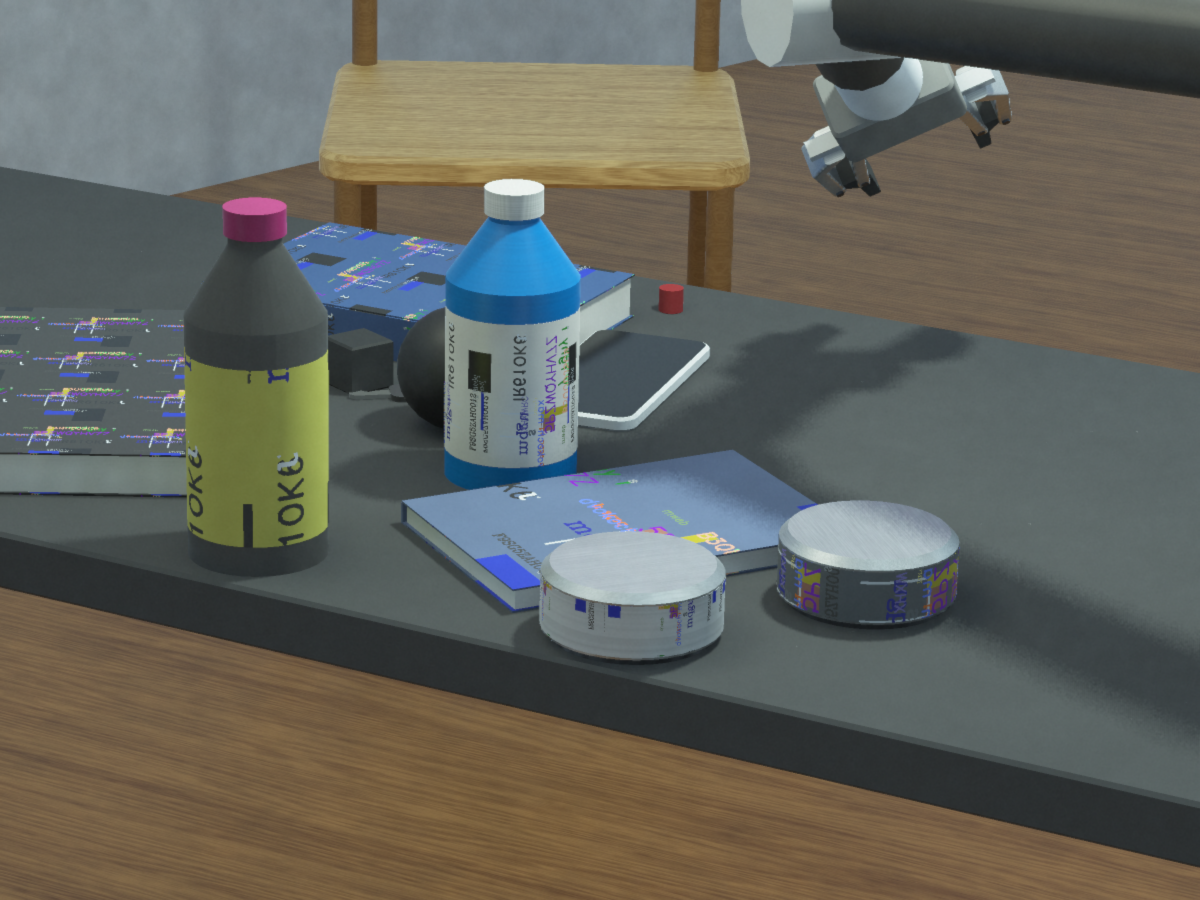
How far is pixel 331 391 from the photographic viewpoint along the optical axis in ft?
6.423

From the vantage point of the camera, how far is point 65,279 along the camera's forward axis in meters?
2.141

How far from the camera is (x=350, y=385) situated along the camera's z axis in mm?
1949

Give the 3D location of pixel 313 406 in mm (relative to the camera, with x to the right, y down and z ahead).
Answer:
(-136, -21, 1687)

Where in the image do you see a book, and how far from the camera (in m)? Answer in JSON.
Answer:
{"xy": [603, 501], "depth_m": 1.772}

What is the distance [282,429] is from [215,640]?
6.353ft

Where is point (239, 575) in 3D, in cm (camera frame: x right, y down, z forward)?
(-17.2, 6.0, 170.0)

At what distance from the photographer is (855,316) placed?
2107 mm

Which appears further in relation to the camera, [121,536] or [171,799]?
[171,799]

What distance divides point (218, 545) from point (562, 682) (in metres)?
0.193

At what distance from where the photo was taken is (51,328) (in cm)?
197.9

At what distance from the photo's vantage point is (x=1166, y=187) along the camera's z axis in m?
5.277

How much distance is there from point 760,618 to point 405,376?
0.988ft

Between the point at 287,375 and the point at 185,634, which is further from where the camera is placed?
the point at 185,634

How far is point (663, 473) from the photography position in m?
1.812

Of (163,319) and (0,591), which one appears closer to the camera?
(163,319)

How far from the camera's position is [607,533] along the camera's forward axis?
1667 millimetres

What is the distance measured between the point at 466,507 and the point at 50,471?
214 mm

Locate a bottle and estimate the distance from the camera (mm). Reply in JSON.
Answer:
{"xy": [511, 348], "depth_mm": 1784}
